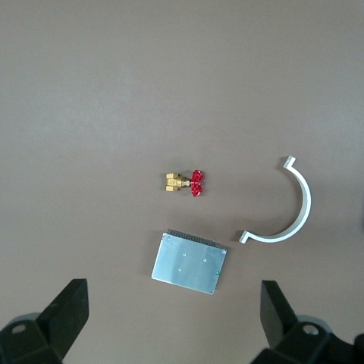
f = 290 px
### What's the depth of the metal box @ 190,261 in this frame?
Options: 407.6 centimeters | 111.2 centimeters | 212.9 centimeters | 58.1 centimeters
58.1 centimeters

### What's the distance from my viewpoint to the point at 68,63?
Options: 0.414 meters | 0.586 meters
0.586 meters

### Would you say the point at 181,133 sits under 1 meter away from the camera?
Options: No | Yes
Yes

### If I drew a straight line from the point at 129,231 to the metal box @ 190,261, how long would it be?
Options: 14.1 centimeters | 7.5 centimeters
14.1 centimeters

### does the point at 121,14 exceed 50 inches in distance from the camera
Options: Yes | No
No

